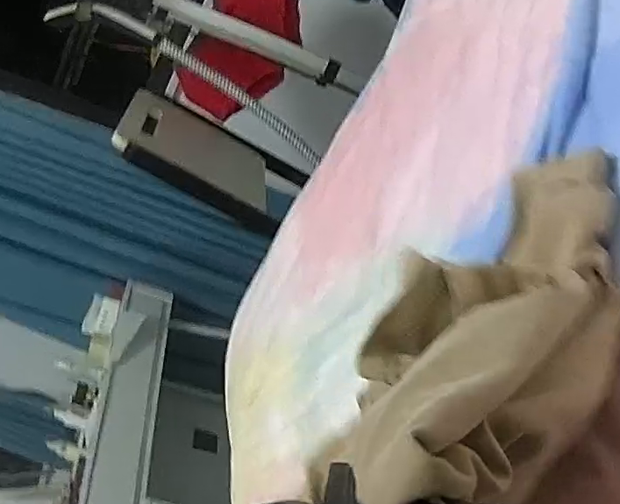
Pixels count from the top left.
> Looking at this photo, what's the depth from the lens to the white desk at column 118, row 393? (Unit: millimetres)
1697 mm from the camera.
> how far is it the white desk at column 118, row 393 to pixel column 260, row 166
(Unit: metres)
0.730 m or so.
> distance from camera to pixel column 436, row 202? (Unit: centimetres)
The camera is 54.9 cm from pixel column 436, row 202.
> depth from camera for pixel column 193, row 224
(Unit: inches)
About 82.6 in.
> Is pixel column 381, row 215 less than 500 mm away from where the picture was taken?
no
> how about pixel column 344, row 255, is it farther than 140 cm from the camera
no
